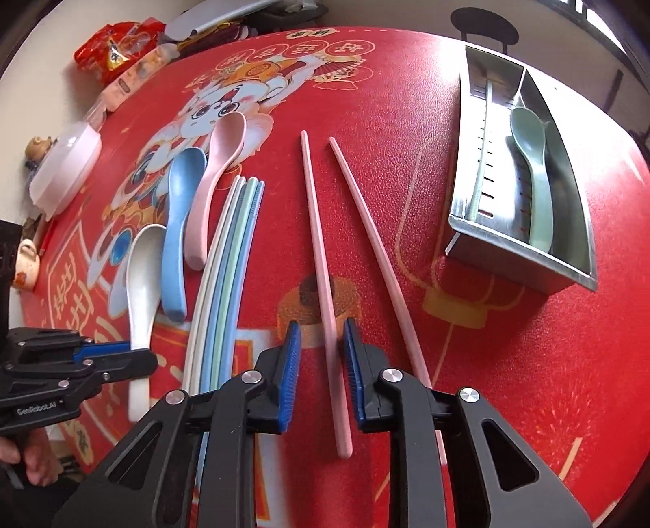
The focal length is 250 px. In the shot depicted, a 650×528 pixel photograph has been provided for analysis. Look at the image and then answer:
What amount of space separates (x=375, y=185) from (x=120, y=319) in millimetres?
228

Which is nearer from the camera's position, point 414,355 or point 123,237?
point 414,355

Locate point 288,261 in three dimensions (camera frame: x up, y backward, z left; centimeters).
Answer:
(0.5, -14.7, 1.9)

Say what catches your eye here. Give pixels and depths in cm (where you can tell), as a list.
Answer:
- bench (507,365): 10.1 cm
- green plastic spoon (532,174)
- divided steel tray (459,219): 9.4 cm

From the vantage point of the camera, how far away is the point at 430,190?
0.147 meters

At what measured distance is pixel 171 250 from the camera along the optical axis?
147 mm

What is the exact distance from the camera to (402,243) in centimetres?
13.8

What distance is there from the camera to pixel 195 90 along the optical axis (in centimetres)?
28.9

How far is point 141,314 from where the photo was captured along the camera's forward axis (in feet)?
0.460

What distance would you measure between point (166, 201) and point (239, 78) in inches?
8.79

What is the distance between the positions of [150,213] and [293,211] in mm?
149

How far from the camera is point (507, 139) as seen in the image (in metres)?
0.150

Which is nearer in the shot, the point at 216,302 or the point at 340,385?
the point at 340,385

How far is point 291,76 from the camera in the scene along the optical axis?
0.776 ft

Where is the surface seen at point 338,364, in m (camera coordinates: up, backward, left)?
(-0.047, -0.120, -0.009)

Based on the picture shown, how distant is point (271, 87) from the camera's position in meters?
0.233

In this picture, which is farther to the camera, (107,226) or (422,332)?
(107,226)

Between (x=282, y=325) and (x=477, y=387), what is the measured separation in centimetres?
11.2
